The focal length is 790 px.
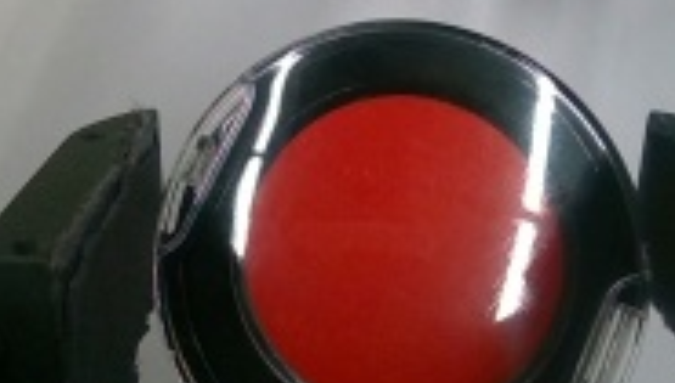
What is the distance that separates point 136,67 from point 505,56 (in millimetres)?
190

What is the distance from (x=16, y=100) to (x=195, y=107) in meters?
0.056

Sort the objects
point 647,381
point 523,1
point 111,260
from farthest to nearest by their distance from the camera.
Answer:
1. point 523,1
2. point 647,381
3. point 111,260

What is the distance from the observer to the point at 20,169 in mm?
241

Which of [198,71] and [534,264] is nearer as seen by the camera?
[534,264]

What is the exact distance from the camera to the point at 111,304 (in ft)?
0.261

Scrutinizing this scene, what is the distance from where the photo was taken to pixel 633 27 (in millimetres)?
279

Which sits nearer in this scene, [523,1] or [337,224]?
[337,224]

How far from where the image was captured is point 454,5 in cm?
27.6

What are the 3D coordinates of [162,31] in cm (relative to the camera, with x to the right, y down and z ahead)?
(-5.9, -5.4, 26.2)

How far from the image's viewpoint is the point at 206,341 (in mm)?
85

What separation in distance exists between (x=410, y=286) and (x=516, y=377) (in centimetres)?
1.4

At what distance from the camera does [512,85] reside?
8.8cm

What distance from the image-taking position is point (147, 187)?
90 mm

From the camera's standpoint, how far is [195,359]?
3.32 inches

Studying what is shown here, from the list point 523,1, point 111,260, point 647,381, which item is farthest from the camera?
point 523,1

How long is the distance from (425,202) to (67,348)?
3.9 cm

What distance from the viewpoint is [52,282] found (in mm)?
67

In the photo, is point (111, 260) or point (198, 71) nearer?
point (111, 260)

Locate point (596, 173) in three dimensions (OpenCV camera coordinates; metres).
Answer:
(0.028, -0.002, 0.087)

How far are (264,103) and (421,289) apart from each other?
0.027m

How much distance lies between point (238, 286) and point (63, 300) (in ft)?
0.070

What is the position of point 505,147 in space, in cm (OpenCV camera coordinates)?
(1.9, -0.5, 8.8)
